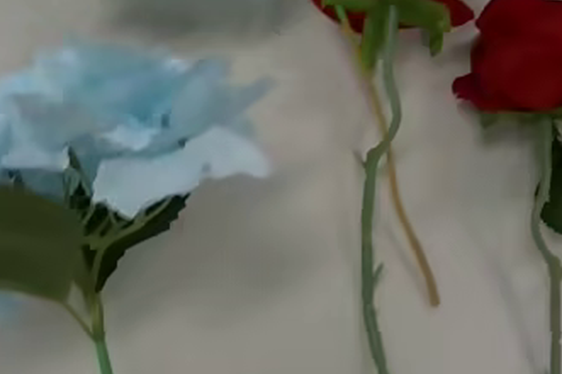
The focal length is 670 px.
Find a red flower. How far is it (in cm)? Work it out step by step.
Pixel: (520, 48)
Opposite edges: (536, 111), (560, 0)
Apparent size = √((560 − 536)² + (111 − 0)²) = 114 px
Physical size ≈ 5.8 cm
Distance = focal length × physical size ÷ apparent size = 670 × 5.8 ÷ 114 = 34.1 cm
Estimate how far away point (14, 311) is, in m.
0.300
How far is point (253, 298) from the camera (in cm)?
32.9
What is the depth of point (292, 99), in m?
0.359
